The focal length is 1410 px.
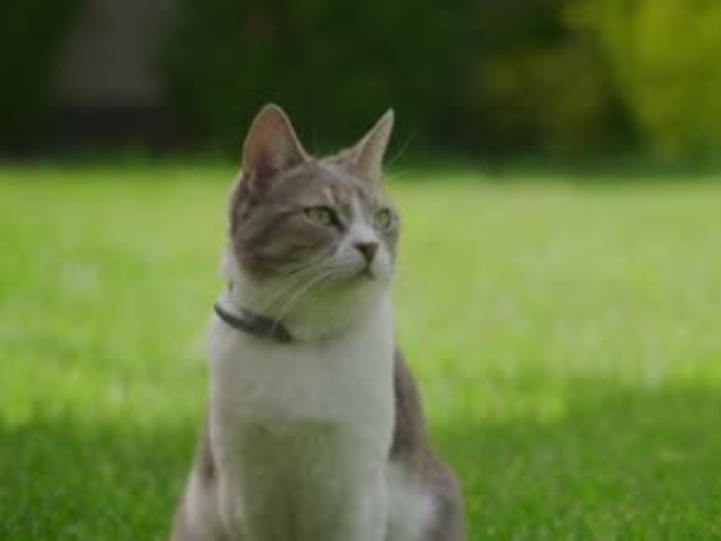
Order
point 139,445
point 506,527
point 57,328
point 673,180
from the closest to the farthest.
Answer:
point 506,527 → point 139,445 → point 57,328 → point 673,180

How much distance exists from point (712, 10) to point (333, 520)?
9.38 meters

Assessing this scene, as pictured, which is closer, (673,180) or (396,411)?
(396,411)

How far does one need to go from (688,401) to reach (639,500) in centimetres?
99

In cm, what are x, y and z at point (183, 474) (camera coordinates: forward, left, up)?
(391, 49, -56)

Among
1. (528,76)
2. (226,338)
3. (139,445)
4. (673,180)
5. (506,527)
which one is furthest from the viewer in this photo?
(528,76)

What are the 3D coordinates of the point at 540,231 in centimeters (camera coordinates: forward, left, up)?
(771, -99, 21)

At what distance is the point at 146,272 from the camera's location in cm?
658

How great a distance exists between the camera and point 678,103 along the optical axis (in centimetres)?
1135

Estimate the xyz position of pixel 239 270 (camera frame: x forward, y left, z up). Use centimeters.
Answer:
(266, 23, 0)

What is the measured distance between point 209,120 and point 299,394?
30.7 ft

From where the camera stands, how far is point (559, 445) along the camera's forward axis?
4.07 meters

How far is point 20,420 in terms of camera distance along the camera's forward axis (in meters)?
4.32

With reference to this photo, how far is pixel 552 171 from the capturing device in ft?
35.6

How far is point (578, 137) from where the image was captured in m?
12.1

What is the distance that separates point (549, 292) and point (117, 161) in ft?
18.4

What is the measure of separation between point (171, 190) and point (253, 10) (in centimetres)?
302

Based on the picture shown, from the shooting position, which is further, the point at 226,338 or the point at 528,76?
the point at 528,76

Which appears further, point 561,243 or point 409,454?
point 561,243

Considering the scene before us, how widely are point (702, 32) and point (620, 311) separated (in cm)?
588

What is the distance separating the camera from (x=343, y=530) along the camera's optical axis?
2617 mm

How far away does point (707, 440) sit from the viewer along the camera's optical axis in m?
3.97

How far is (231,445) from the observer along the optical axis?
2.57 metres
